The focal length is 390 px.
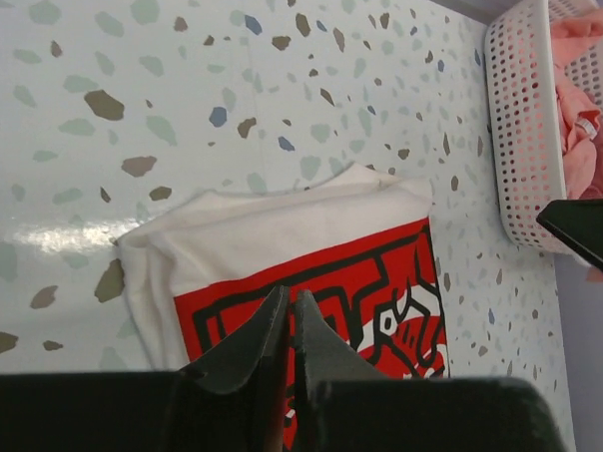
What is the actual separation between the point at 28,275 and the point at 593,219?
332mm

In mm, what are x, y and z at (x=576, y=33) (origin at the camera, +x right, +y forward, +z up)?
(390, 537, 273)

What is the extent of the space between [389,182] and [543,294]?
36.7 cm

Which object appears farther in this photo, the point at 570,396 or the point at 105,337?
the point at 570,396

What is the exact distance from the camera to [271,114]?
0.30 metres

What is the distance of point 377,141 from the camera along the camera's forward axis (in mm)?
366

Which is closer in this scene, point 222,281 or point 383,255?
point 222,281

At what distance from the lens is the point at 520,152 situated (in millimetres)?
451

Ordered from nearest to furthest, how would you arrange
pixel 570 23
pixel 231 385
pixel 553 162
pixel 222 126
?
pixel 231 385, pixel 222 126, pixel 553 162, pixel 570 23

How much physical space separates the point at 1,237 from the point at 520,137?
19.38 inches

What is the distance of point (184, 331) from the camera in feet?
0.70

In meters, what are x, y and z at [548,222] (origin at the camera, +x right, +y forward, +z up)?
(0.167, 0.256, 0.003)

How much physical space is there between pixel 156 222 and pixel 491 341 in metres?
0.42

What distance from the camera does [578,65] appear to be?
1.849 ft

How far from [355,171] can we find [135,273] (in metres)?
0.20

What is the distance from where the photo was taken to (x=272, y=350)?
0.283ft

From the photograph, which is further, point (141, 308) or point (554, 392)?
point (554, 392)

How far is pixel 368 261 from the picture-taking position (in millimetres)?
295

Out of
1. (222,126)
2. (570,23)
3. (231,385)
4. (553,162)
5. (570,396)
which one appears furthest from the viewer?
(570,396)

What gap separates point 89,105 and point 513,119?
0.44m

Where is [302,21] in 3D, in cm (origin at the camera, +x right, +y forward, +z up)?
(0.1, 32.2, 16.9)

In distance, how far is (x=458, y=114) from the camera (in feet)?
1.49

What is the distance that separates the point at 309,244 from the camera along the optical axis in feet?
0.88
